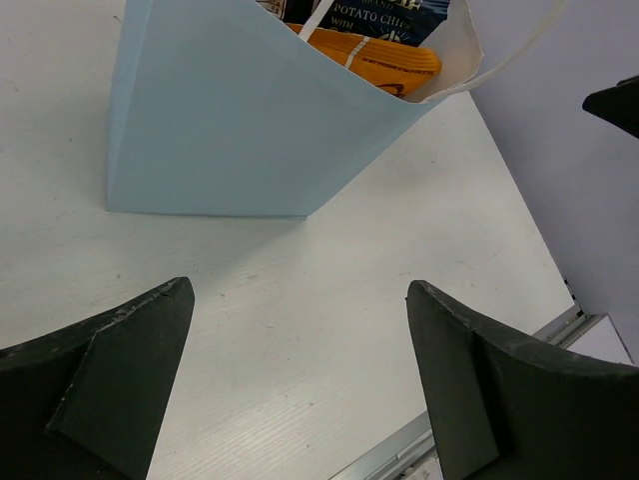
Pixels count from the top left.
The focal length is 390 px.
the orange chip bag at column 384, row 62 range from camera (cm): 23
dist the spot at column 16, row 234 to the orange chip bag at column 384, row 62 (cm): 32
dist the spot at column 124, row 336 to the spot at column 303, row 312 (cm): 33
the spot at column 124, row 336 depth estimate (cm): 10
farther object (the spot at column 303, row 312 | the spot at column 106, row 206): spot at column 303, row 312
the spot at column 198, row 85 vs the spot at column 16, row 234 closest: spot at column 198, row 85
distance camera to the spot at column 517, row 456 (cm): 7
